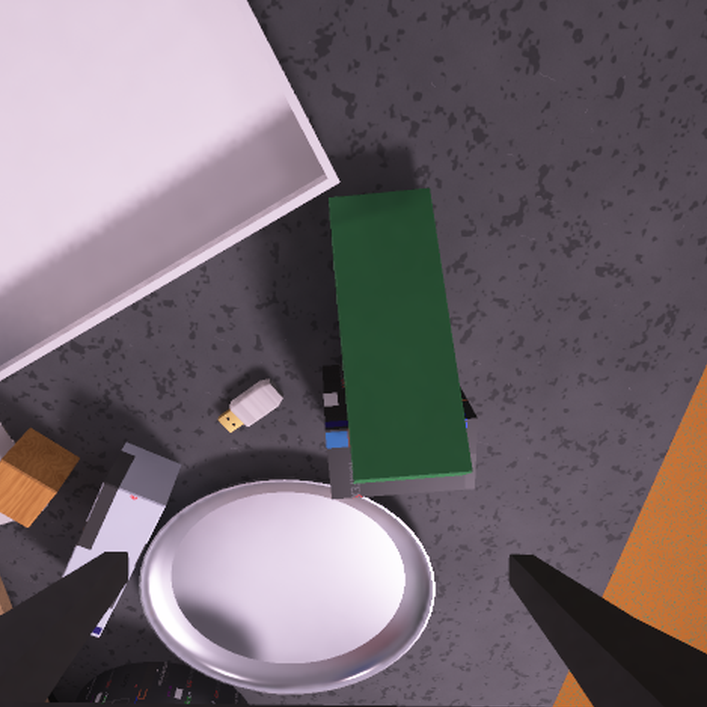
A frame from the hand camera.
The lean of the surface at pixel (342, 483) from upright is 90 degrees.
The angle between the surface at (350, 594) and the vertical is 90 degrees.
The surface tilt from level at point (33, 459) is 90 degrees.
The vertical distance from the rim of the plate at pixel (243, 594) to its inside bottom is 1.2 cm.
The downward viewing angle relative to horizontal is 66 degrees.
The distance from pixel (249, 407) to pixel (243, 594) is 16.4 cm.
